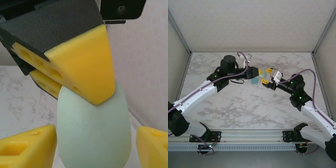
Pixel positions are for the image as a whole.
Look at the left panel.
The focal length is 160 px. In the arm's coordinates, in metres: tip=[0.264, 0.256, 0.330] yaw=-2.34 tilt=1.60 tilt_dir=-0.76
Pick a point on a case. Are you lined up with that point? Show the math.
Case: at (93, 144)
Where the gripper would land, going straight down: (96, 132)
Offset right in the image ≈ -0.002 m
Offset up in the image ≈ -0.011 m
Image right, in the arm's axes = (cos(yaw), sin(yaw)) = (cos(-2.34), sin(-2.34)) = (-0.696, -0.718)
Image up, in the arm's axes = (-sin(yaw), cos(yaw)) = (0.718, -0.696)
Move = offset right * image right + offset up * image up = -0.002 * (-0.696, -0.718) + (-0.011) * (0.718, -0.696) = (-0.007, 0.009) m
Goal = tip + move = (0.264, 0.256) + (-0.007, 0.009) = (0.257, 0.265) m
Length of the move = sqrt((-0.007)^2 + 0.009^2) = 0.011 m
Lined up (within 0.02 m)? 0.011 < 0.02, so yes
